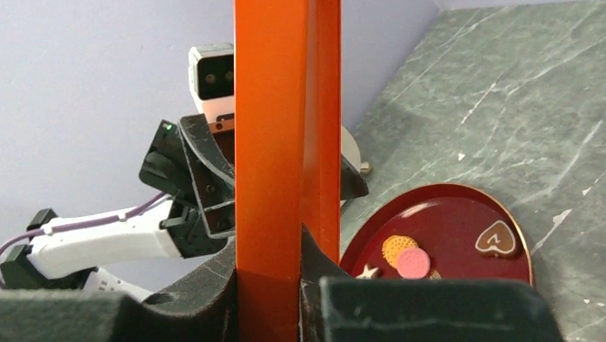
Is point x=188, y=201 further away from the camera than point x=231, y=2? Answer: No
So how far is point x=117, y=49 from point x=351, y=15, in mm? Answer: 466mm
does the camera sit more than 400mm from point x=121, y=200 Answer: Yes
From this vantage point, how far off is point x=351, y=15, in mm? Answer: 796mm
How far is point x=147, y=100 from where the picture was taken, in mm? Answer: 732mm
Need depth of point x=117, y=49 from the camera. Give it in mm. Answer: 687mm
